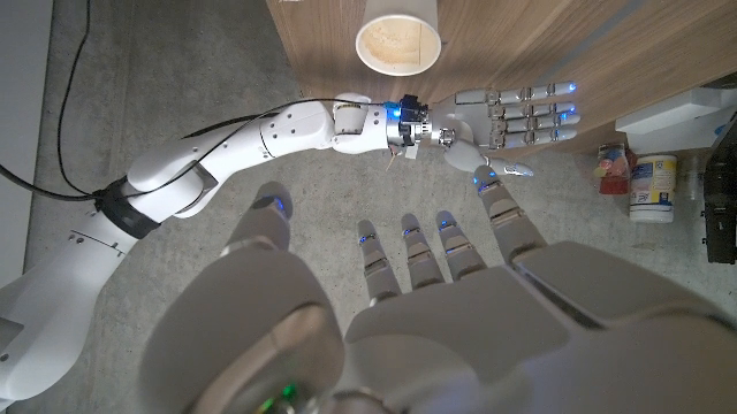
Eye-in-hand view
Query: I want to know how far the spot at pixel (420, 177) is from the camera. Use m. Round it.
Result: 0.90 metres
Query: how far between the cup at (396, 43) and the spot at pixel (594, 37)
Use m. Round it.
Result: 0.30 metres
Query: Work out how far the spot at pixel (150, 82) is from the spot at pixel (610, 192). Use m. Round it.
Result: 1.62 metres
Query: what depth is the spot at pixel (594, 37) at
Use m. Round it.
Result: 0.36 metres
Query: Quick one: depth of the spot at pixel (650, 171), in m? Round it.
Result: 0.88 metres
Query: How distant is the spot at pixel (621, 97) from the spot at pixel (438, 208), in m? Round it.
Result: 0.51 metres
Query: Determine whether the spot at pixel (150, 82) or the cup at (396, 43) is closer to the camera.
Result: The cup at (396, 43)
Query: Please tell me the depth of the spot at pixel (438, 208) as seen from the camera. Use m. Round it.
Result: 0.90 metres
